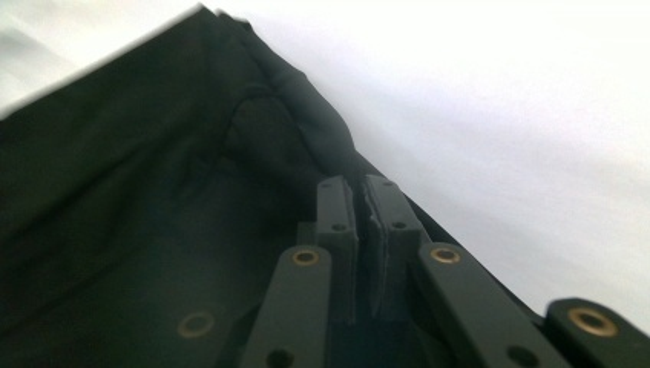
What's the as-the-crow-flies distance from the surface at (270, 68) to the surface at (558, 134)?
Answer: 0.16 metres
What's the additional depth of the surface at (32, 115) compared with the surface at (558, 134)?
Answer: 0.03 metres
camera to the surface at (45, 336) distance pls
Answer: 0.12 metres
Depth to the surface at (206, 112), please.
Answer: 0.19 metres
Could you check which is nearer to the camera, the surface at (177, 124) or the surface at (28, 57)?
Answer: the surface at (177, 124)
Measure the surface at (28, 57) to the surface at (32, 115), straight line.
Answer: 0.08 metres
